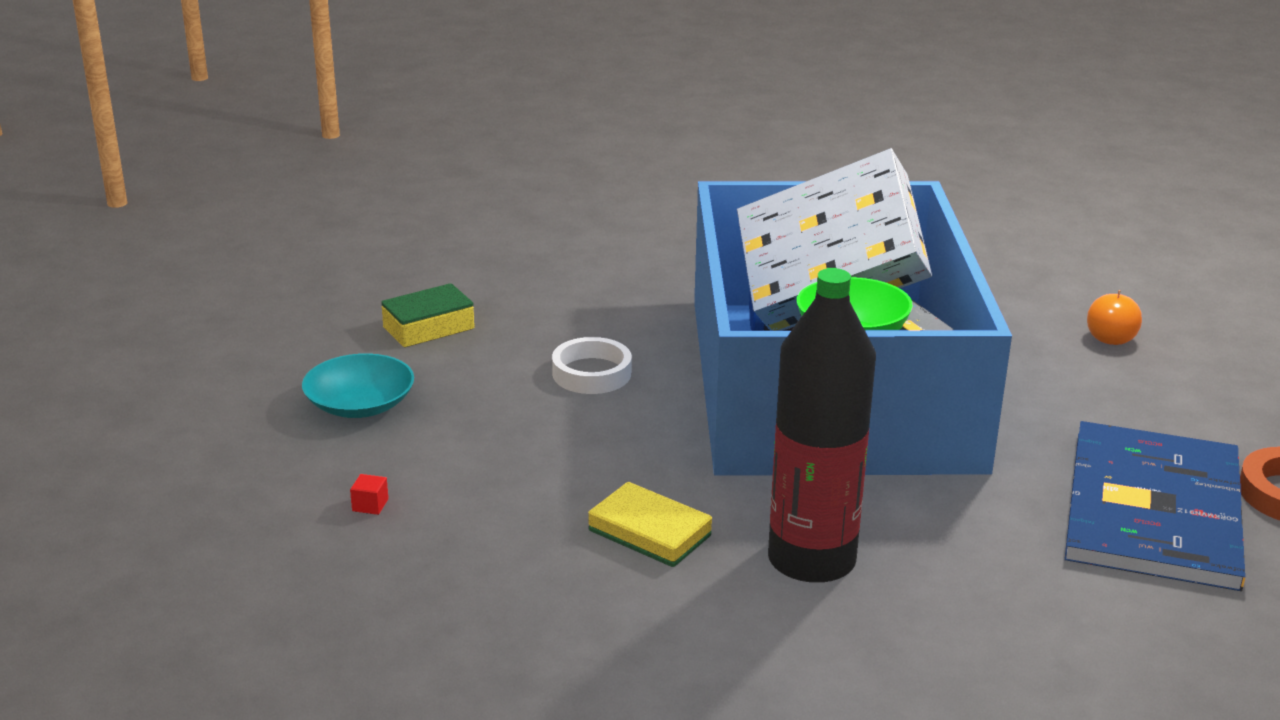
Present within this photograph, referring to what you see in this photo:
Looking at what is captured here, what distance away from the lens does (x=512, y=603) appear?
1.502m

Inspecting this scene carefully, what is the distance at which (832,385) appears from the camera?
4.673 ft

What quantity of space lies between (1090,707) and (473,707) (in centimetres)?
53.9

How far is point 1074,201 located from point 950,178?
18.8 centimetres

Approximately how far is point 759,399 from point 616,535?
211mm

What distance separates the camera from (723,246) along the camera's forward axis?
1.990 meters

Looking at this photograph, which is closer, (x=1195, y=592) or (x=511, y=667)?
(x=511, y=667)

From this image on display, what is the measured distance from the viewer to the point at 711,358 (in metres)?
1.728

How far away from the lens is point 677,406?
181.8 centimetres

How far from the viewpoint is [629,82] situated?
2767mm

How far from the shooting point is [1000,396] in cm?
165.4

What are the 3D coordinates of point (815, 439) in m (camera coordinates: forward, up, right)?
(1.455, -0.073, 0.162)

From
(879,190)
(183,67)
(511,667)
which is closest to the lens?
(511,667)

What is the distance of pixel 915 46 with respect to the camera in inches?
116.30

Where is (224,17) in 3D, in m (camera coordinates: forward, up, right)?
(3.065, 0.664, -0.806)

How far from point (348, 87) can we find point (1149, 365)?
4.812 ft

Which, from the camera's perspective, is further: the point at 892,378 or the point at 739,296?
the point at 739,296
